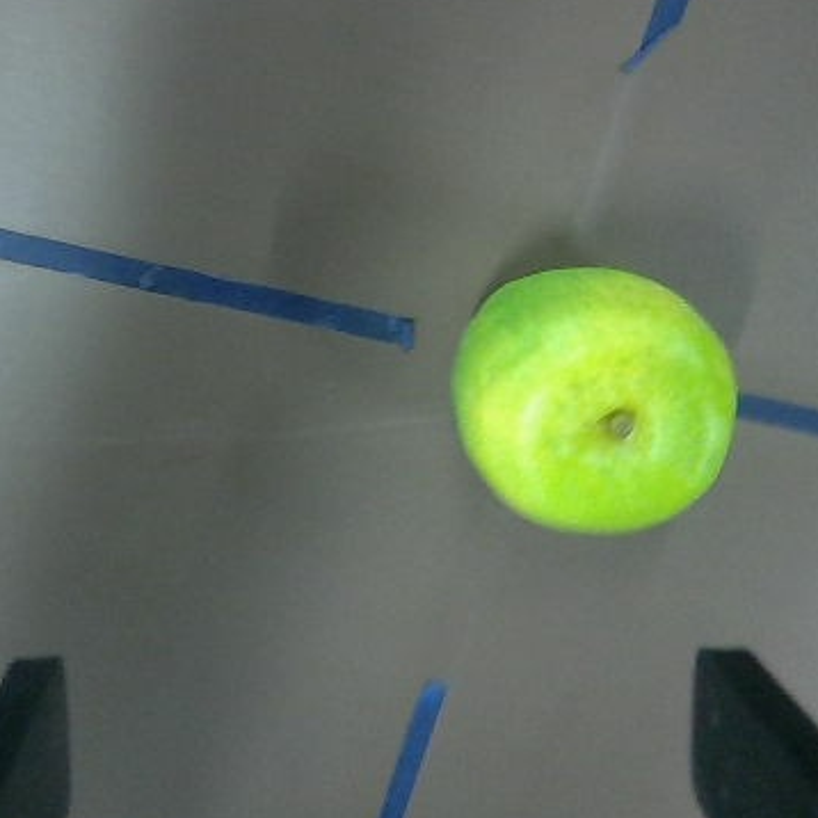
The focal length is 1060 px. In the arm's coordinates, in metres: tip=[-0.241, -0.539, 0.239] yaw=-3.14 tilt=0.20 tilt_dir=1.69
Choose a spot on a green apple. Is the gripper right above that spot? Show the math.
Green apple: at (592, 380)
Going straight down, the gripper lands at: (311, 252)
Error right in the image ≈ 0.082 m
Error up in the image ≈ -0.021 m
Image right, in the arm's axes = (cos(yaw), sin(yaw)) = (cos(-3.14), sin(-3.14)) = (-1.000, -0.002)
Image up, in the arm's axes = (-sin(yaw), cos(yaw)) = (0.002, -1.000)
Move = error right × image right + error up × image up = 0.082 × (-1.000, -0.002) + (-0.021) × (0.002, -1.000) = (-0.082, 0.021) m
Goal = tip + move = (-0.241, -0.539) + (-0.082, 0.021) = (-0.323, -0.518) m
Distance to move = √((-0.082)² + 0.021²) = 0.085 m
Lined up (within 0.02 m)? 0.085 ≥ 0.02, so no
